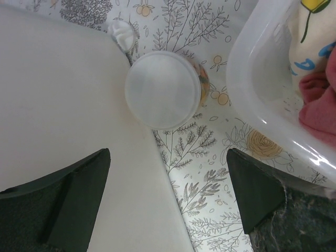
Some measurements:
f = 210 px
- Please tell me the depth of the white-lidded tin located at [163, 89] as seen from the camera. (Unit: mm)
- The depth is 169 millimeters.
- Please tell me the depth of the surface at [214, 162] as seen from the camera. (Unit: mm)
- The depth is 249 millimeters.
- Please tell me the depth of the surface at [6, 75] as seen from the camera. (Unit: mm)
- The depth is 117 millimeters.
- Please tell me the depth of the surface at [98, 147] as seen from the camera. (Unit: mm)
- The depth is 169 millimeters.
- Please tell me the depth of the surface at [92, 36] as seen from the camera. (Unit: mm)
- The depth is 200 millimeters.
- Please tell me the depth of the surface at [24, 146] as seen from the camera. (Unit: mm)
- The depth is 114 millimeters.
